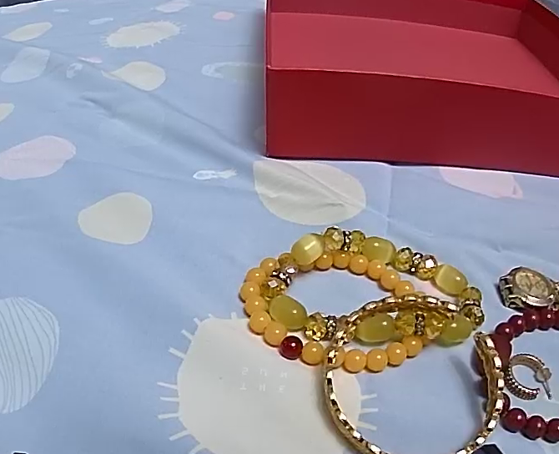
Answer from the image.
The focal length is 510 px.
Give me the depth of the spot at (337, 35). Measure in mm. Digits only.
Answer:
390
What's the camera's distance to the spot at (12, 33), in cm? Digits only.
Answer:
43.1
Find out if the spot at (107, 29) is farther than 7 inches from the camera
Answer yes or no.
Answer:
yes
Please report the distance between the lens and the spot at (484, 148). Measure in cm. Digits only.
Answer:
24.7
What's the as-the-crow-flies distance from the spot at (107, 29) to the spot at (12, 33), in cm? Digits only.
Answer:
11.0
